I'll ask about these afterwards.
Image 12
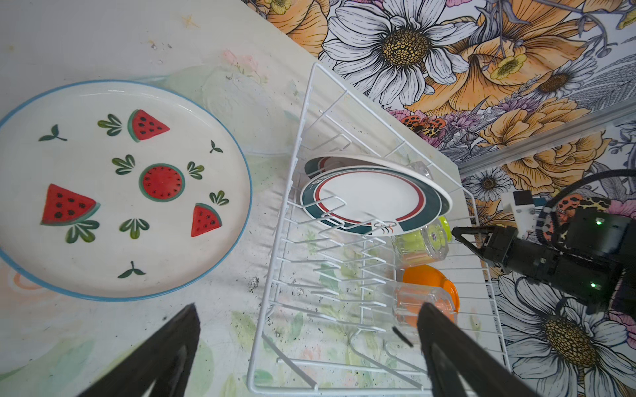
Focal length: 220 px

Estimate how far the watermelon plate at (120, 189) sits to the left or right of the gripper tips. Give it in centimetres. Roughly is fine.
18 left
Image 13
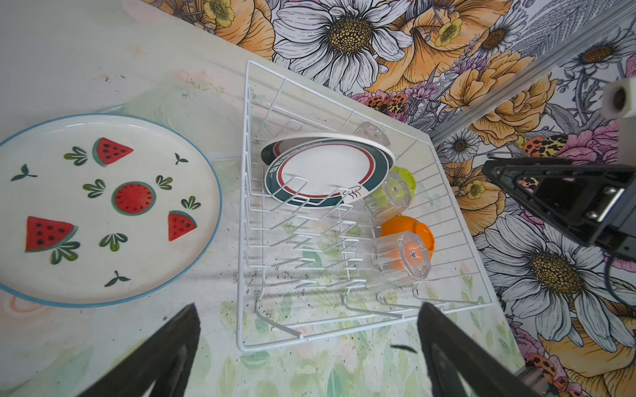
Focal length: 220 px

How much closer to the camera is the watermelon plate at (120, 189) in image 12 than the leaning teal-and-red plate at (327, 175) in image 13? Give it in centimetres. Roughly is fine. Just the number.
12
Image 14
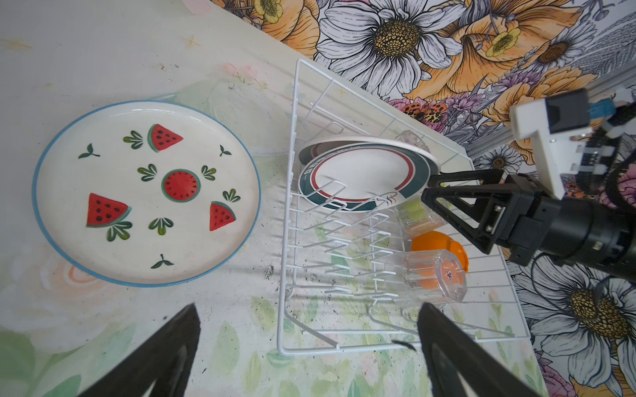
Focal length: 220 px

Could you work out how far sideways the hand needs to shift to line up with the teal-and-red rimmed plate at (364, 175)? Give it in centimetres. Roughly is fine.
8 right
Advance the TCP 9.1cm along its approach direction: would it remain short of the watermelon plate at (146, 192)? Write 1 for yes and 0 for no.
1
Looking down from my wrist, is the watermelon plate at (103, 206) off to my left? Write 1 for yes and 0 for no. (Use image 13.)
1
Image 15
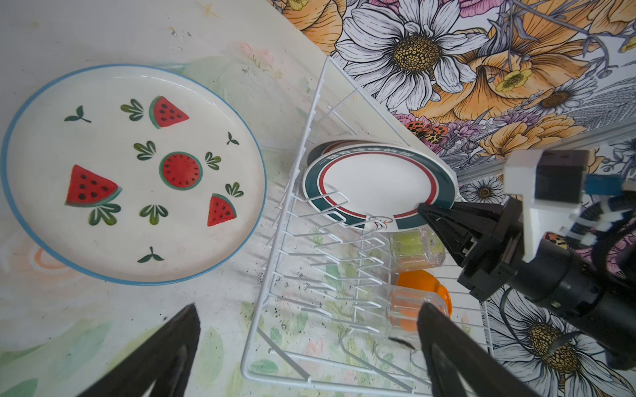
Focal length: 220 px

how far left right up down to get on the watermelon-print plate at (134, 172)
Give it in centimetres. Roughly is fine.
16 left / 1 up
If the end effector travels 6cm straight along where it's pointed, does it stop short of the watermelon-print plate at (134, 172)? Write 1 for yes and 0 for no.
1
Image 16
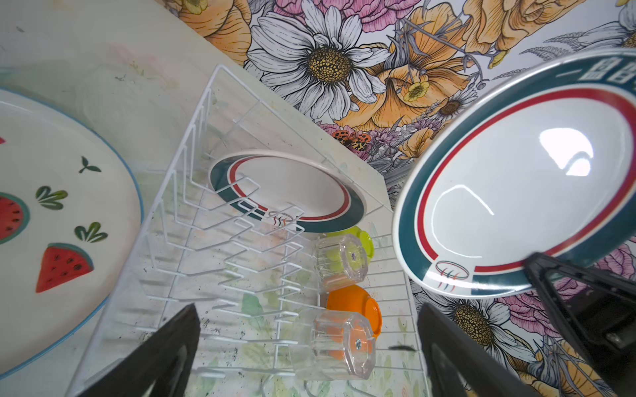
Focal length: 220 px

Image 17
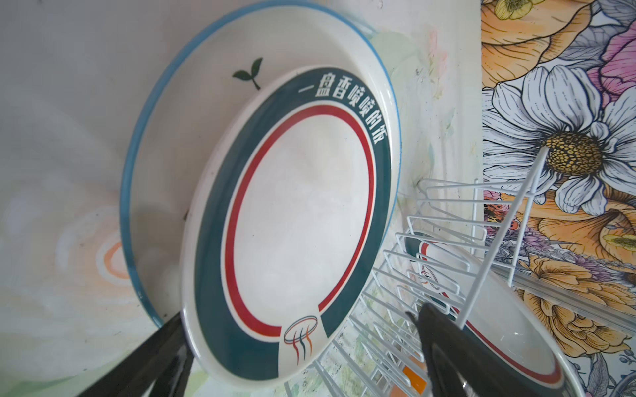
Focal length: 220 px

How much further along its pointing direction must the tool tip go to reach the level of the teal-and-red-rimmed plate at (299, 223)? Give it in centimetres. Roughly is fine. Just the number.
6
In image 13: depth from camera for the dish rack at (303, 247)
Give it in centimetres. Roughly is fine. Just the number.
37
